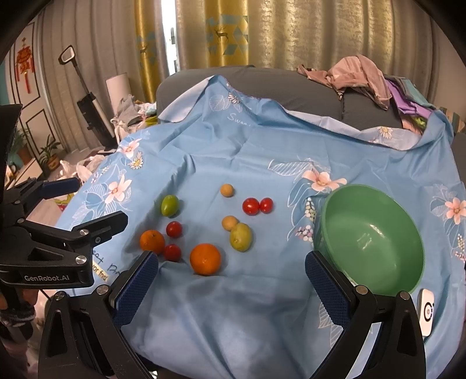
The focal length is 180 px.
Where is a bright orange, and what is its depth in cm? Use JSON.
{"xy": [204, 257], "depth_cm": 23.1}
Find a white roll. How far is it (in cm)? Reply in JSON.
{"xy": [118, 88], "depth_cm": 83.2}
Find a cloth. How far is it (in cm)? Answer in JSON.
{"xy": [256, 319], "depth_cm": 18.9}
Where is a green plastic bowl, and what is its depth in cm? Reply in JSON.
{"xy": [369, 238], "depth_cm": 25.4}
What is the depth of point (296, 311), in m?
0.18
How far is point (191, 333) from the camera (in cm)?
17.3
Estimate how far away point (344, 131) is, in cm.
49.5
